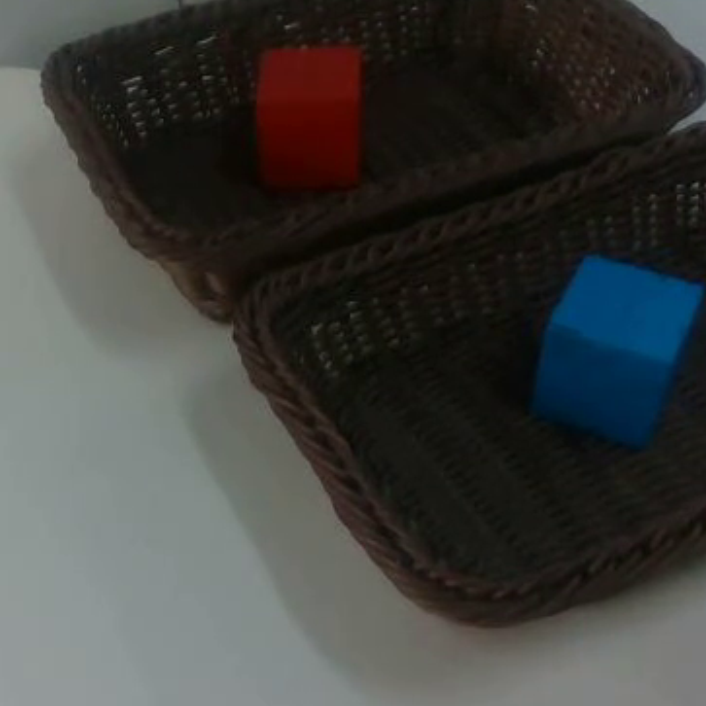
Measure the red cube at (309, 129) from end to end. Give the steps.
Real span ~ 6.7 cm
Opposite edges: (309, 49), (309, 189)
Span in the image = 189 - 49 = 140 px
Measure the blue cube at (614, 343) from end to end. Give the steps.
Real span ~ 6.9 cm
Opposite edges: (585, 431), (639, 269)
Span in the image = sqrt((639 - 585)**2 + (431 - 269)**2) = 171 px
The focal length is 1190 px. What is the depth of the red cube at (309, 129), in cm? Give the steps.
Distance from the camera = focal length * real span / span in the image = 1190 * 6.7 / 140 = 57.0 cm
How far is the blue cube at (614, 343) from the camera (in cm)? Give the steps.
Distance from the camera = focal length * real span / span in the image = 1190 * 6.9 / 171 = 48.0 cm
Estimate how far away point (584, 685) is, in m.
0.441
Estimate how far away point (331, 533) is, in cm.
49.3
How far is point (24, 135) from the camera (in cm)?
69.5
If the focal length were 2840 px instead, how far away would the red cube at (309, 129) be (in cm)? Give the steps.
Distance from the camera = focal length * real span / span in the image = 2840 * 6.7 / 140 = 135.9 cm
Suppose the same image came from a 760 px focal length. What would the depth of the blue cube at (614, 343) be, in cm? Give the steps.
Distance from the camera = focal length * real span / span in the image = 760 * 6.9 / 171 = 30.7 cm
